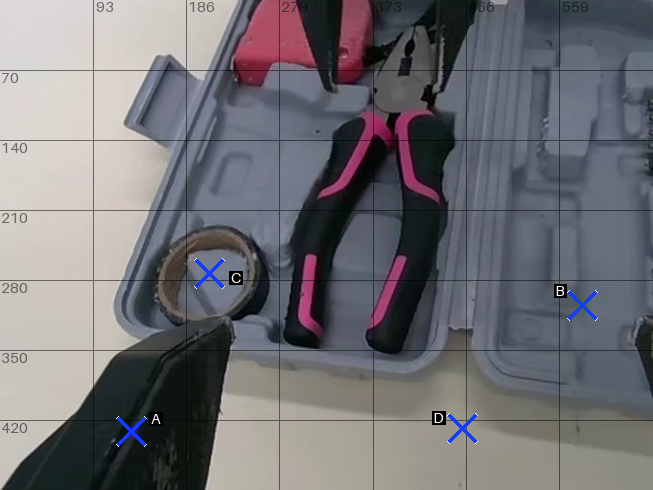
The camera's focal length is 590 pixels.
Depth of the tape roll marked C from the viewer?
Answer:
The tape roll marked C appears at a camera distance of 226mm.
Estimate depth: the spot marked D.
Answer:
From the look of it, the spot marked D is 190mm from the camera.
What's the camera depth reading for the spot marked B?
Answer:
Looking through the camera, the spot marked B is about 197mm away.
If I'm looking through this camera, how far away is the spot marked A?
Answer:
Looking through the camera, the spot marked A is about 64mm away.
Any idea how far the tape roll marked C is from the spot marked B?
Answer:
The real-world distance between the tape roll marked C and the spot marked B is approximately 137mm.
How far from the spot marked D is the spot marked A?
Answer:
The 3D distance between the spot marked A and the spot marked D comes to 148mm.
